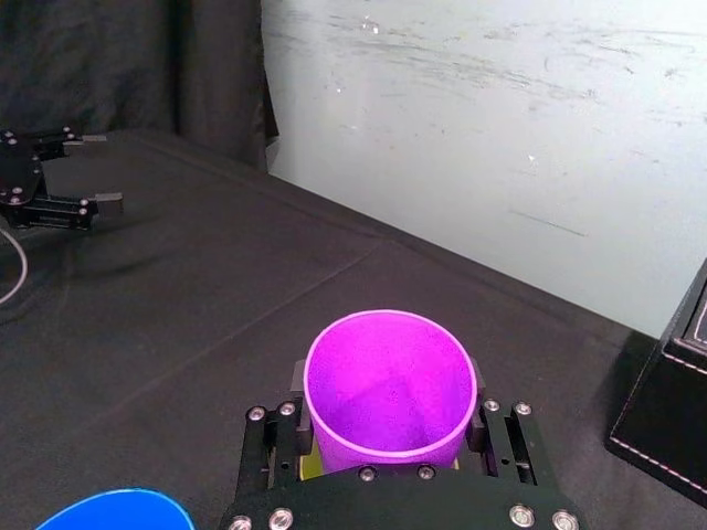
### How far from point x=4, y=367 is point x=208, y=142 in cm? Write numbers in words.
sixty-six centimetres

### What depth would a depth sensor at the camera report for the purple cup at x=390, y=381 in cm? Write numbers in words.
nineteen centimetres

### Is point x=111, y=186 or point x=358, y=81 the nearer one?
point x=111, y=186

